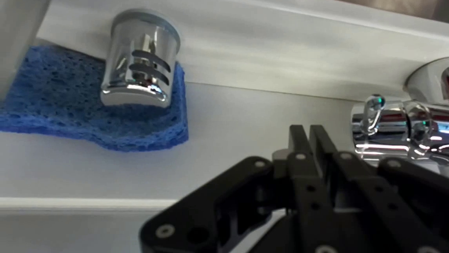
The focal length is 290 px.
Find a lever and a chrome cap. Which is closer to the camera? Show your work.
Lever: pixel (371, 114), depth ≈ 20.4 cm
Chrome cap: pixel (141, 60), depth ≈ 16.6 cm
Depths: 16.6 < 20.4
Answer: chrome cap
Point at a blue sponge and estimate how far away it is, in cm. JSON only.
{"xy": [94, 104], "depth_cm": 18.7}
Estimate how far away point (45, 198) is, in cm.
17.3
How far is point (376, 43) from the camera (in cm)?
22.1
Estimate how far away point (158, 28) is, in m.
0.18
